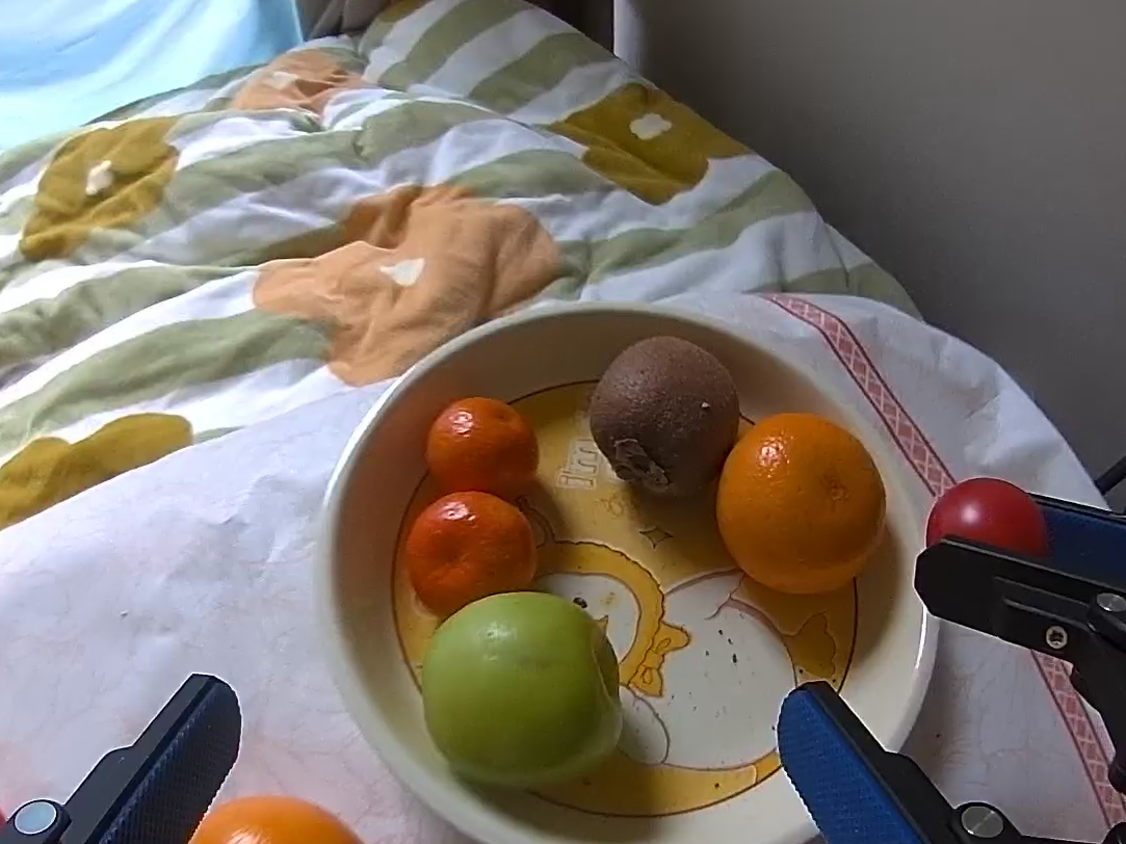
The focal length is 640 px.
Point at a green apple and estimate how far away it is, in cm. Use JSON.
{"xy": [520, 690], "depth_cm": 14.4}
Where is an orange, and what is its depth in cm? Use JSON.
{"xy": [802, 502], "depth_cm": 17.4}
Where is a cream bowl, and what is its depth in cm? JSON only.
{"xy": [914, 685], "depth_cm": 15.9}
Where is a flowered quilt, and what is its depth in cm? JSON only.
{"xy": [151, 260], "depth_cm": 57.2}
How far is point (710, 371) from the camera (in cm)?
20.5
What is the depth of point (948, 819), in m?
0.064
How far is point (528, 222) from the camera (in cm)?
56.6
